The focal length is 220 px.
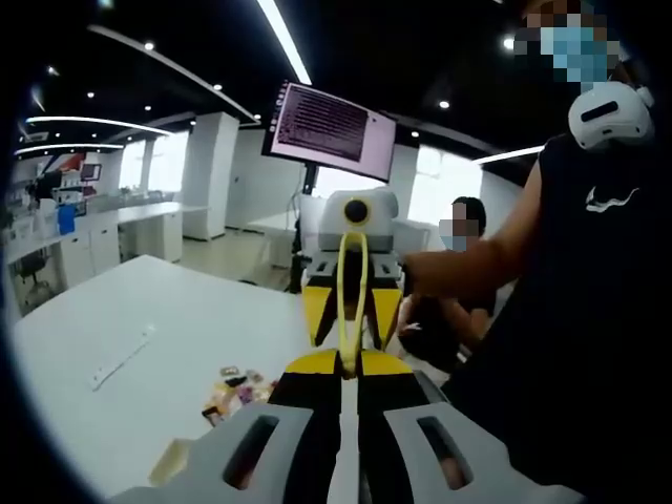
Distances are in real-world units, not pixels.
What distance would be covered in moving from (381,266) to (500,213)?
563.6 cm

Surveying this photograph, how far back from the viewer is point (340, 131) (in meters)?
0.84

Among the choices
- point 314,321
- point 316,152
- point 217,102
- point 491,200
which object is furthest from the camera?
point 491,200

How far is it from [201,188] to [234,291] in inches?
148.84

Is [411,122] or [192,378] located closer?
[192,378]

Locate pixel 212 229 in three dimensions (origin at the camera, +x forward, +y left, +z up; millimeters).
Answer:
(3774, 2597, 504)

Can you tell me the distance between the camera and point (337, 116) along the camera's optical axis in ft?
2.67

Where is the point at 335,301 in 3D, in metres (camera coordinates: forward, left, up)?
(0.156, 0.007, -0.033)

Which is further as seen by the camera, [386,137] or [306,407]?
[386,137]

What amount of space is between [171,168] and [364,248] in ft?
19.10

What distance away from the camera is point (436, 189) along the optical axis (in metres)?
4.37

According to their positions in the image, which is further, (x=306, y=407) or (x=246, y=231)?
(x=246, y=231)

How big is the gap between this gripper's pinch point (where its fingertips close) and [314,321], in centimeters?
1.9

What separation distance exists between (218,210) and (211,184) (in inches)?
23.36

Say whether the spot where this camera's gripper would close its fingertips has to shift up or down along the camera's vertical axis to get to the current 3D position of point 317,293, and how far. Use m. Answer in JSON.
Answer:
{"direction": "up", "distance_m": 0.024}

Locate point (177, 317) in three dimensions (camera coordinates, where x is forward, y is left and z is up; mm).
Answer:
(533, 528, -197)

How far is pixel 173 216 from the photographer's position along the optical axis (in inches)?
92.30

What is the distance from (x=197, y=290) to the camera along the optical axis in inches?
28.36

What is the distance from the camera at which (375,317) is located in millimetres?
137

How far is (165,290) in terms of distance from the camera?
2.114ft

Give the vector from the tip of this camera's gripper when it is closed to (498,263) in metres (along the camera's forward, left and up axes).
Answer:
(0.189, -0.263, 0.037)

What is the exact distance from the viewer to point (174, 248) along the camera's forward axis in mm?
2472

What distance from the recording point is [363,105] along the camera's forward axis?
33.77 inches

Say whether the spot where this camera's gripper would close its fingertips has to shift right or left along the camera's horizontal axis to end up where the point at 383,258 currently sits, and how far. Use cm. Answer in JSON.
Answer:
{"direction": "right", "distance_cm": 4.1}

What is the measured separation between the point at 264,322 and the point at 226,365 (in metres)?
0.22

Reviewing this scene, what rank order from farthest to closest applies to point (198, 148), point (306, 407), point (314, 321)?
point (198, 148) > point (314, 321) > point (306, 407)

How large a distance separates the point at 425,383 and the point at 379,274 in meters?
0.26
